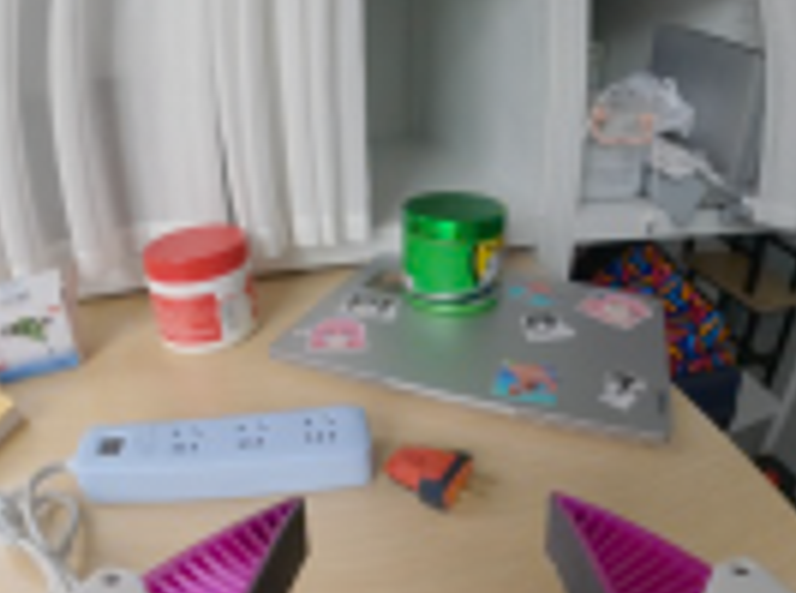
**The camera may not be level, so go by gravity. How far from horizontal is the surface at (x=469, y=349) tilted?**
0°

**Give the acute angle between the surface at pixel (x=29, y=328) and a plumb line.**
3°

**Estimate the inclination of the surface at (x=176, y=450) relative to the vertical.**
89°

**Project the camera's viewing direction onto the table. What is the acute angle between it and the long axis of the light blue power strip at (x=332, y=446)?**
80°

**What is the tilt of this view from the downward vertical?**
63°

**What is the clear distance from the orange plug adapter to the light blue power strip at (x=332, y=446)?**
0.4 in

